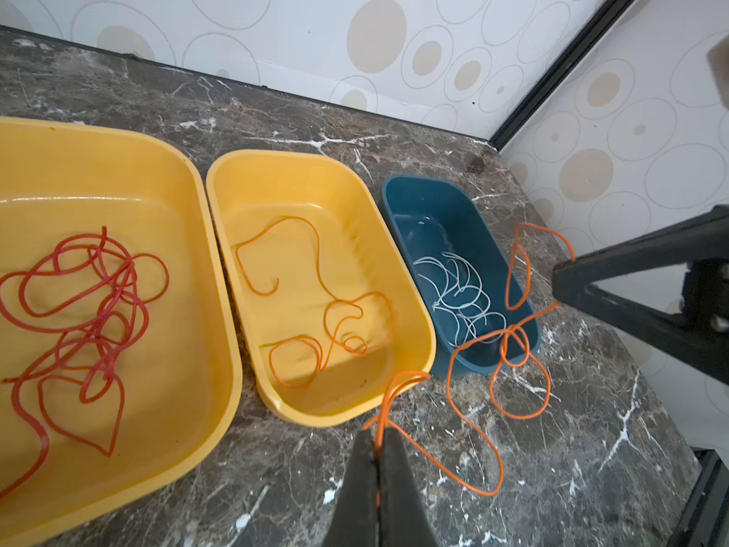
**Question:** I need the actual distance from point (141, 41) to point (663, 442), not the on-screen one.
**Answer:** 92.2 cm

**Question:** I'm checking: point (338, 306) further than 74 cm from the camera? Reply YES or NO.
**Answer:** NO

**Question:** distance camera point (480, 138)
**Answer:** 75.7 cm

**Question:** How far are point (246, 34) and point (103, 93) from each other?
**Answer:** 20.0 cm

**Question:** depth of point (246, 34)
**Answer:** 43.7 cm

**Question:** Does the camera see point (663, 442) at a greater distance than point (103, 93)? Reply YES or NO.
**Answer:** YES

